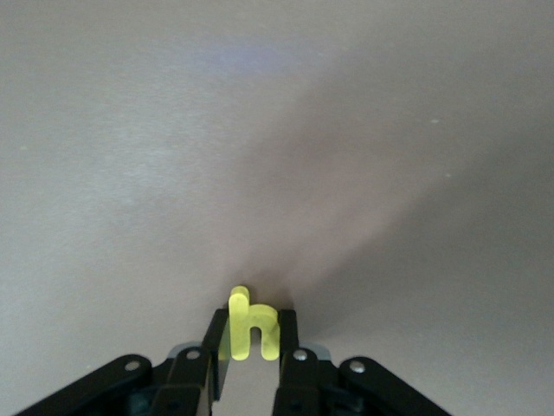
Is the separation between the spot at (x=228, y=170) and the camera under 10 inches? (Y/N)
Y.
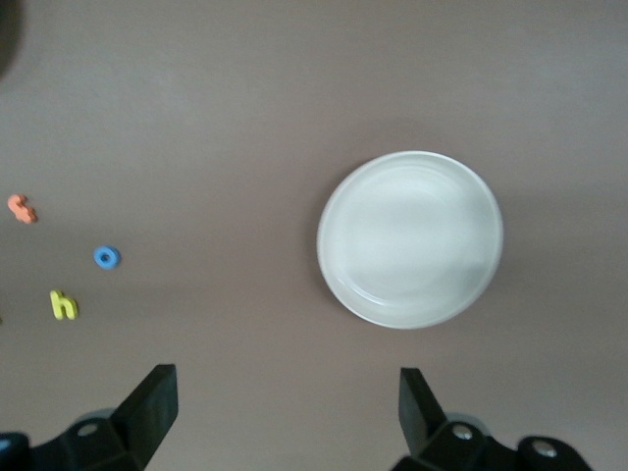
Is the separation between the spot at (x=467, y=291) and the camera under 42 inches? (Y/N)
Y.
